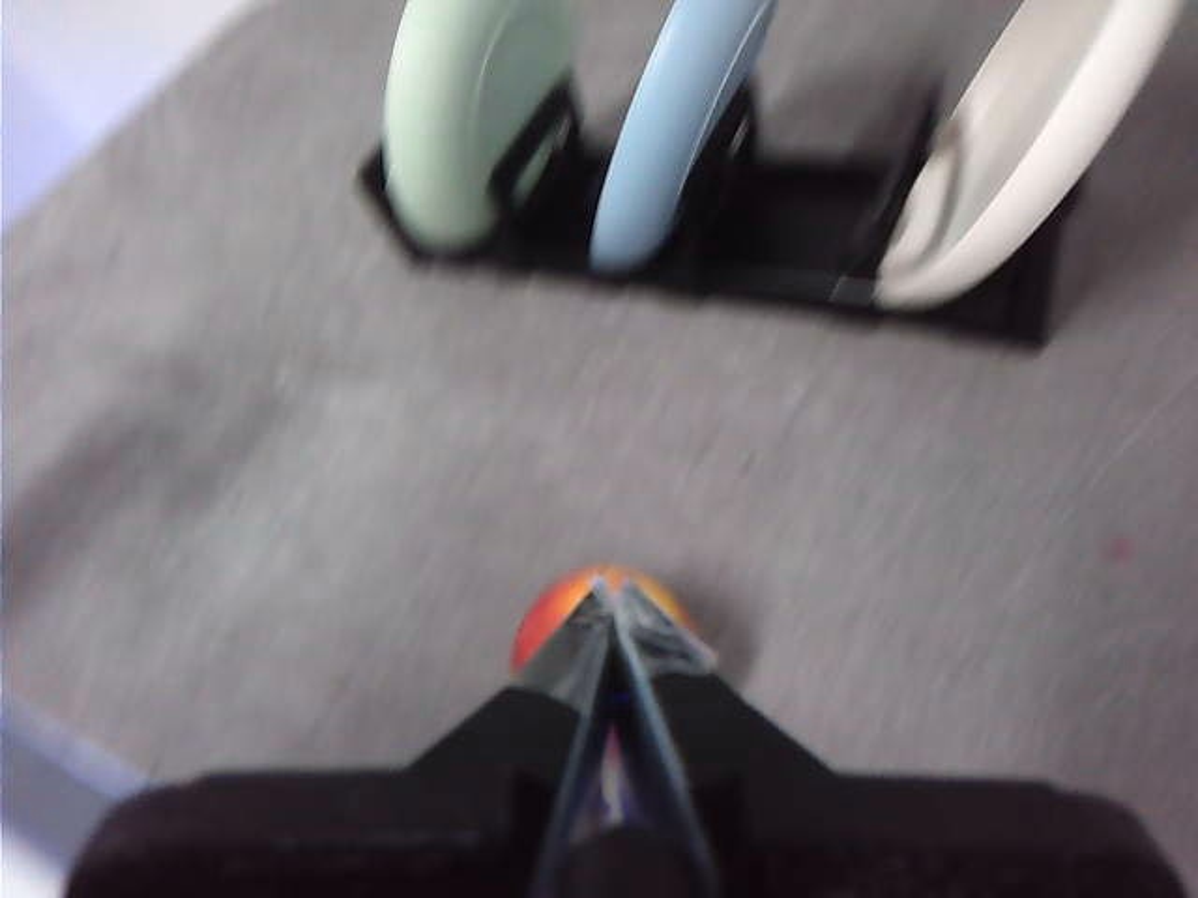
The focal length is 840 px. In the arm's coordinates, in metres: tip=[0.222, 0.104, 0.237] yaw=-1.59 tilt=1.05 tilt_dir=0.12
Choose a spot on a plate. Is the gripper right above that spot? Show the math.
Plate: at (708, 42)
Going straight down, the gripper lands at: (756, 896)
Gap right in the image ≈ 0.026 m, ignoring height (the point only appears left of the landing spot because of the viewpoint)
Gap up in the image ≈ 0.284 m
Image right, in the arm's axes = (cos(yaw), sin(yaw)) = (cos(-1.59), sin(-1.59)) = (-0.019, -1.000)
Image up, in the arm's axes = (-sin(yaw), cos(yaw)) = (1.000, -0.019)
Move = gap right × image right + gap up × image up = 0.026 × (-0.019, -1.000) + 0.284 × (1.000, -0.019) = (0.284, -0.031) m
New position = tip + move = (0.222, 0.104) + (0.284, -0.031) = (0.506, 0.073) m
Length of the move = √(0.284² + (-0.031)²) = 0.286 m
Lined up (within 0.02 m)? 0.286 ≥ 0.02, so no
